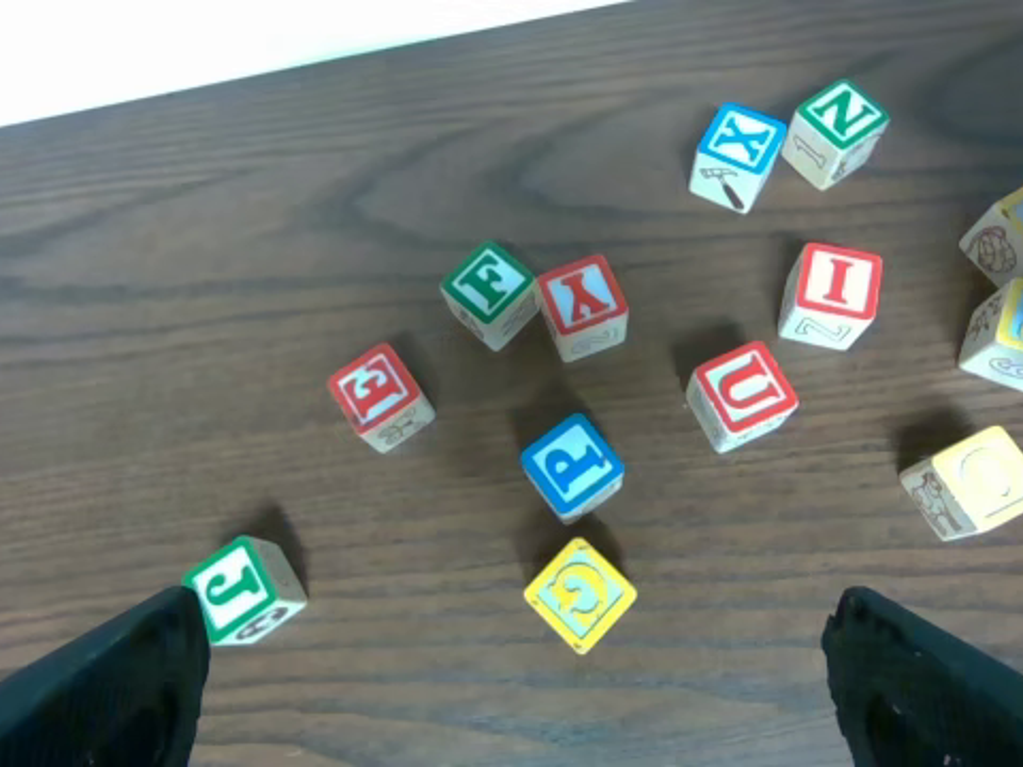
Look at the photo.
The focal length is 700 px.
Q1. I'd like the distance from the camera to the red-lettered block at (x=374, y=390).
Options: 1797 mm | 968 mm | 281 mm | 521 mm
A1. 281 mm

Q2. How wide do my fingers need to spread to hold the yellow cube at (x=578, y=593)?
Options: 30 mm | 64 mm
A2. 30 mm

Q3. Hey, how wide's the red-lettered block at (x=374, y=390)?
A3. 30 mm.

